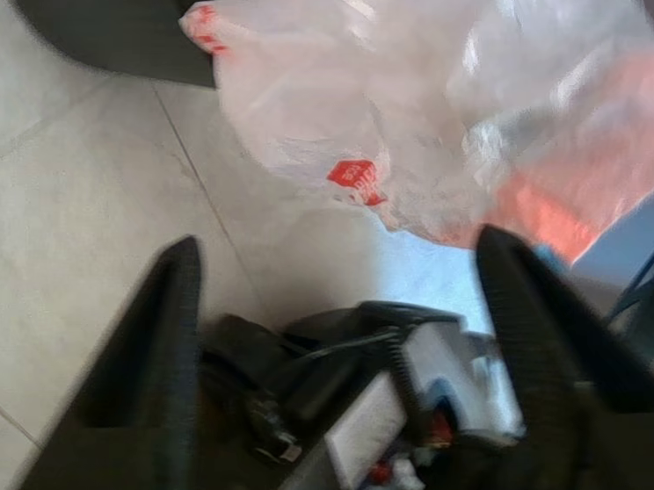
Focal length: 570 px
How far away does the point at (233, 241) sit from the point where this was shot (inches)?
27.3 in.
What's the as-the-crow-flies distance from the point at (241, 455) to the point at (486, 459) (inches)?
9.0 in.
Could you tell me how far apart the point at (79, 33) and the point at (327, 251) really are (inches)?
18.8 in.
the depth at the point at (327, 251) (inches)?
32.9 in.
